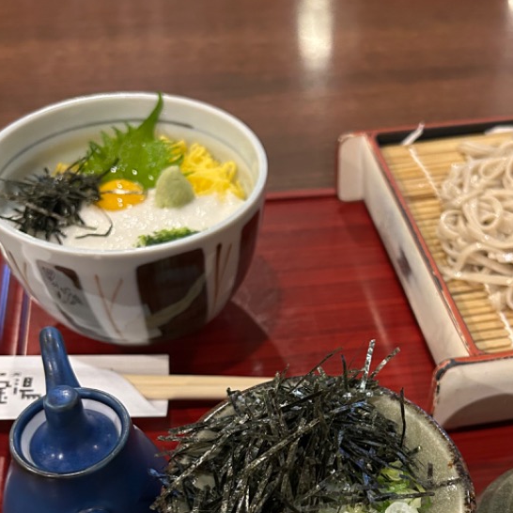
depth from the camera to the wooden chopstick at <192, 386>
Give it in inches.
~17.7 inches
